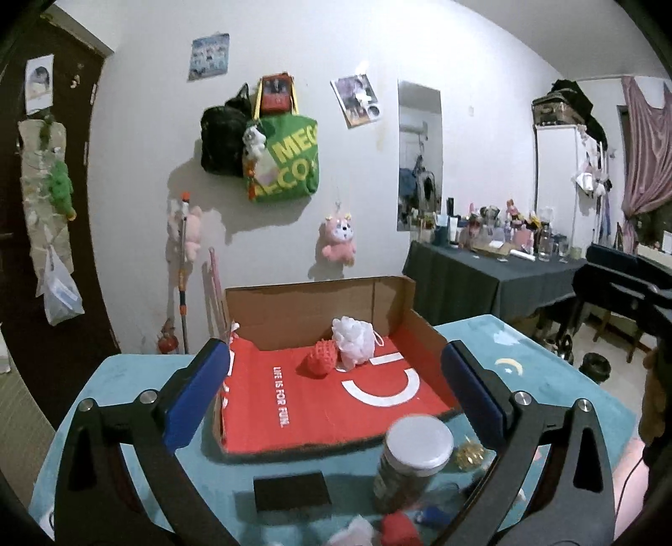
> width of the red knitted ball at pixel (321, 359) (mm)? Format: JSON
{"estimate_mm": 52}
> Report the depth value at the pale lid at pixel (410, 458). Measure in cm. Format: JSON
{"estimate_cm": 15}
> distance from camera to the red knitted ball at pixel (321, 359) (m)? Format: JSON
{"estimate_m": 0.39}
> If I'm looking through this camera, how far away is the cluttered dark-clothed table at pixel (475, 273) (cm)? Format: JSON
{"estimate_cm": 91}
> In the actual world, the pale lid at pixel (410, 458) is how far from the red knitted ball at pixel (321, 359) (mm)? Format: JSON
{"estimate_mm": 256}
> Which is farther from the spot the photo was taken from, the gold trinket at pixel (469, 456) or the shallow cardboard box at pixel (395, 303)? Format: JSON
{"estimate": "shallow cardboard box"}
